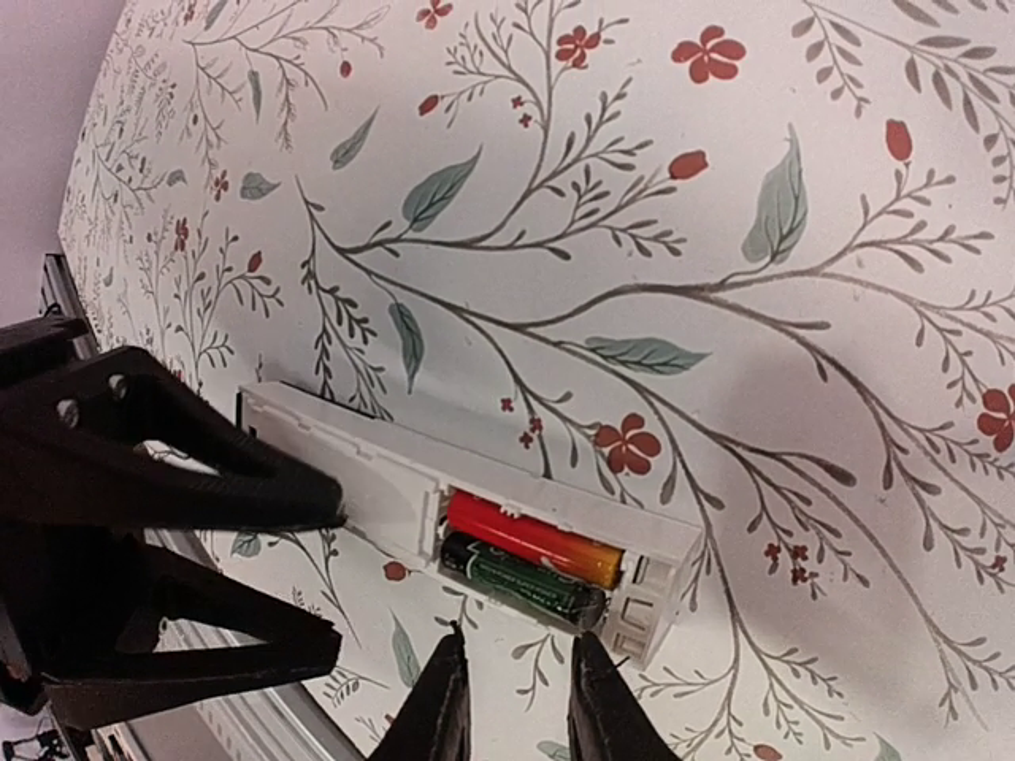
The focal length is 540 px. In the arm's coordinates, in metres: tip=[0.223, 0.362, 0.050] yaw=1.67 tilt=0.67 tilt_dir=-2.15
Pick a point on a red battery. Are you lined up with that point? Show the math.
Red battery: pixel (576, 555)
Spot straight below the gripper: (564, 612)
Offset right in the picture: about 0.001 m
Offset up in the picture: about 0.014 m
Picture right, in the arm's axes = (cos(yaw), sin(yaw)) = (cos(1.67), sin(1.67)) = (-0.099, 0.995)
Picture up, in the arm's axes = (-sin(yaw), cos(yaw)) = (-0.995, -0.099)
Move = offset right * picture right + offset up * picture up = 0.001 * (-0.099, 0.995) + 0.014 * (-0.995, -0.099) = (-0.014, 0.000) m
New position = tip + move = (0.223, 0.362) + (-0.014, 0.000) = (0.209, 0.362) m
Distance to move = sqrt((-0.014)^2 + 0.000^2) = 0.014 m
Lined up (within 0.02 m)? 0.014 < 0.02, so yes
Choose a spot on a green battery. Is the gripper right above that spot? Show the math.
Green battery: pixel (484, 563)
Spot straight below the gripper: (564, 612)
Offset right in the picture: about -0.020 m
Offset up in the picture: about 0.008 m
Picture right, in the arm's axes = (cos(yaw), sin(yaw)) = (cos(1.67), sin(1.67)) = (-0.099, 0.995)
Picture up, in the arm's axes = (-sin(yaw), cos(yaw)) = (-0.995, -0.099)
Move = offset right * picture right + offset up * picture up = -0.020 * (-0.099, 0.995) + 0.008 * (-0.995, -0.099) = (-0.006, -0.021) m
New position = tip + move = (0.223, 0.362) + (-0.006, -0.021) = (0.217, 0.341) m
Distance to move = sqrt((-0.006)^2 + (-0.021)^2) = 0.022 m
Lined up (within 0.02 m)? 0.022 >= 0.02, so no
